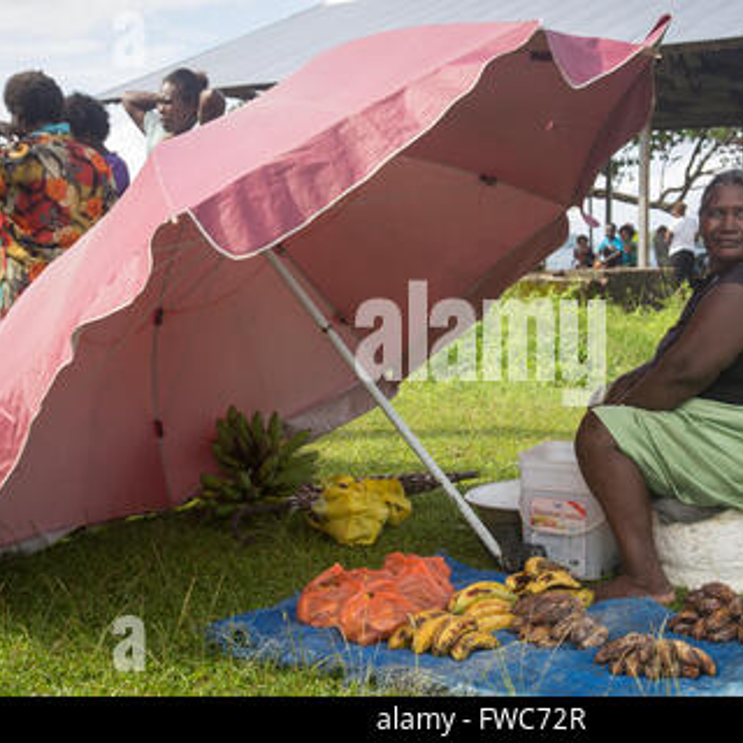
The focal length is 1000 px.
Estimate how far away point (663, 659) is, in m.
2.863
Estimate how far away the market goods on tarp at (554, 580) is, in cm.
359.2
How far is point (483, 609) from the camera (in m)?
3.398
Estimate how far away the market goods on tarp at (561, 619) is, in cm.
321.1
